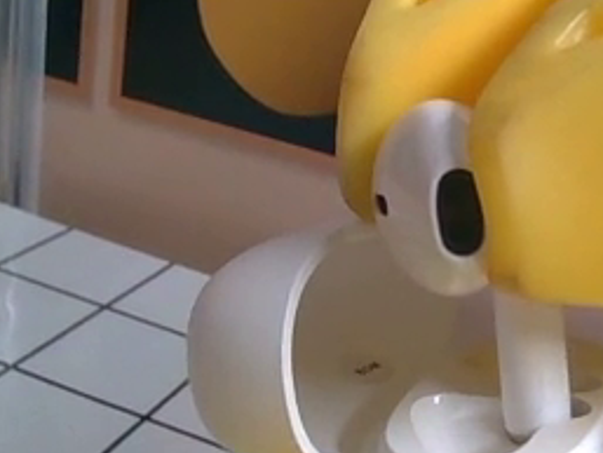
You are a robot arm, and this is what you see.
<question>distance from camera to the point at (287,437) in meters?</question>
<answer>It's about 0.078m away.</answer>
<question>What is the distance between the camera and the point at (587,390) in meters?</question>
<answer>The camera is 0.083m from the point at (587,390).</answer>
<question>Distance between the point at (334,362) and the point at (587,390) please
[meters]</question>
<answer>About 0.023m apart.</answer>
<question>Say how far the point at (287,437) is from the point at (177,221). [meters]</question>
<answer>Estimated: 0.792m.</answer>
